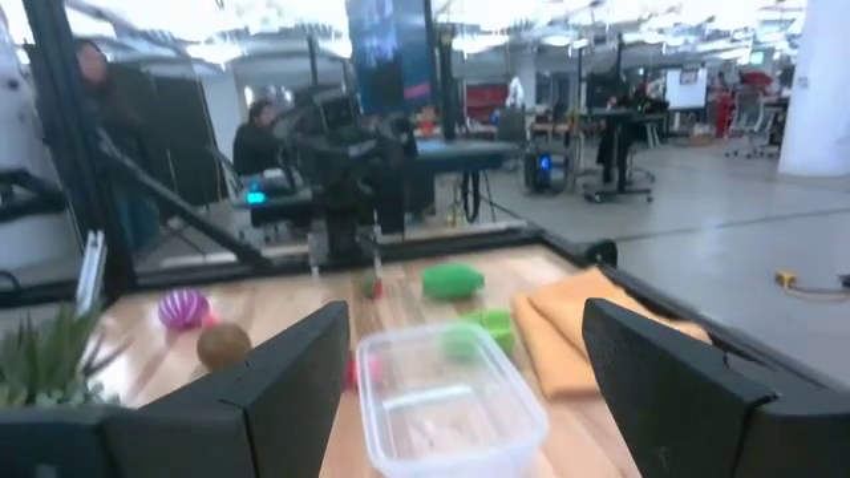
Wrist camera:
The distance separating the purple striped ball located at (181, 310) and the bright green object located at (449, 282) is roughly 35.5 centimeters.
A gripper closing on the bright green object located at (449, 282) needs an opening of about 5.1 centimeters.
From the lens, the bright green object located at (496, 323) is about 46.0 centimeters away.
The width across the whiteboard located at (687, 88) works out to 49.5 centimeters.
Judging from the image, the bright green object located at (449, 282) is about 8.5 centimeters long.
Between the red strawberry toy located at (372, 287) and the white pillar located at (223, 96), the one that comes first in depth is the red strawberry toy.
